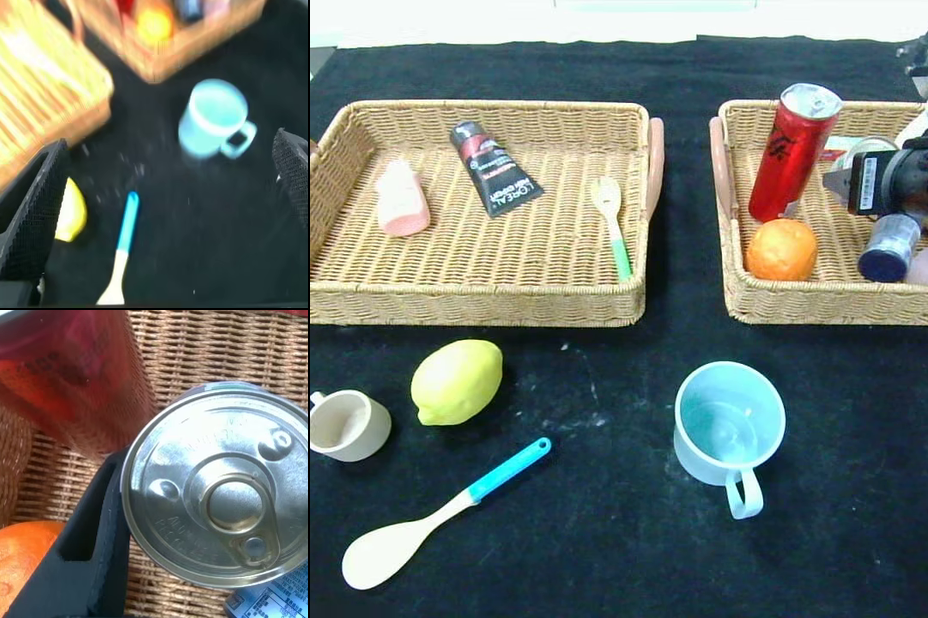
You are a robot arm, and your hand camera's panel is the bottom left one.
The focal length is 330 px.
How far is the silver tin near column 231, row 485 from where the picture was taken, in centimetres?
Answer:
Close to 8.9cm.
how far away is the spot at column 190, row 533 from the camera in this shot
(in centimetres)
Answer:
Around 9.5cm.
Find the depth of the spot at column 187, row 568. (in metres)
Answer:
Roughly 0.096m.
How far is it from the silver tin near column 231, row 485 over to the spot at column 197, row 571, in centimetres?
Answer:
roughly 2.8cm
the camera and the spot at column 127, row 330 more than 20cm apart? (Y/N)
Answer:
N.
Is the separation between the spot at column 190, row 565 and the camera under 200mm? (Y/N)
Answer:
Y.
